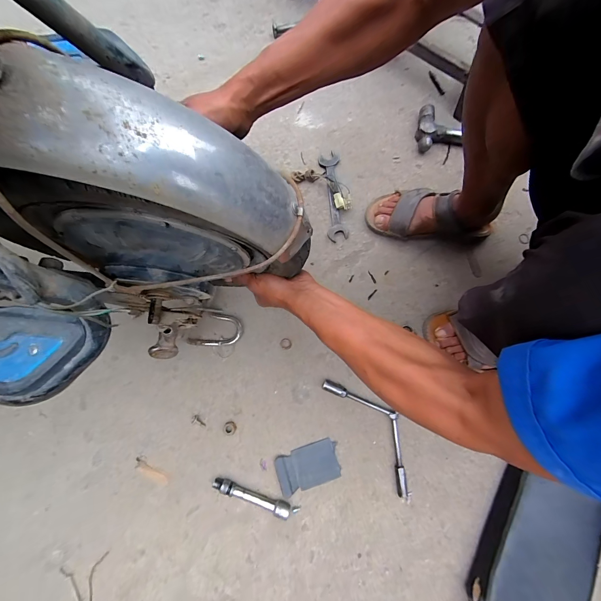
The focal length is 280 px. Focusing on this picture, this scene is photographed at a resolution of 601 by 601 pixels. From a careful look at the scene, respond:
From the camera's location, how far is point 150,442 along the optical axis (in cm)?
51.8

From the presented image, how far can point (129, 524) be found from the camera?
48.7 centimetres

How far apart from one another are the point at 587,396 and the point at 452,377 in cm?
13.1

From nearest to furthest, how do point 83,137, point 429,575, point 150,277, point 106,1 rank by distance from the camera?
point 83,137, point 150,277, point 429,575, point 106,1

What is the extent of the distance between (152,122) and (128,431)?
1.769 feet

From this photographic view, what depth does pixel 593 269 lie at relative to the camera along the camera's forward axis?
0.163 meters

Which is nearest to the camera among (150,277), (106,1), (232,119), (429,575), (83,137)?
(83,137)

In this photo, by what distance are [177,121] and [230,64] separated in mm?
650

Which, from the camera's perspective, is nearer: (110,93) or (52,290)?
(110,93)

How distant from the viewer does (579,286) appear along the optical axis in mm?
167

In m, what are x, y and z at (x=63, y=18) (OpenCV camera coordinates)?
(-0.175, -0.209, 0.211)

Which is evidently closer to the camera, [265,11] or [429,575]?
[429,575]

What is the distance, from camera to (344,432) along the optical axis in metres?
0.526

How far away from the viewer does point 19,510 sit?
485mm

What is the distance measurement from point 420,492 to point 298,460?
223mm

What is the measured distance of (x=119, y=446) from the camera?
1.690 ft

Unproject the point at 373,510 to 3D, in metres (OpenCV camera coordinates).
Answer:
(0.127, 0.367, 0.497)

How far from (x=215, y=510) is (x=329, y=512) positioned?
0.653 ft

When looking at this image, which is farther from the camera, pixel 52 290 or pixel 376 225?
pixel 376 225

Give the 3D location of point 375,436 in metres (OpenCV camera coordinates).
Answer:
(0.139, 0.253, 0.527)

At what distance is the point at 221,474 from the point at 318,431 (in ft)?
0.620

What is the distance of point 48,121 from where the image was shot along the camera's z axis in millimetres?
157

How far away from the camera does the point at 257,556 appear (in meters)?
0.482
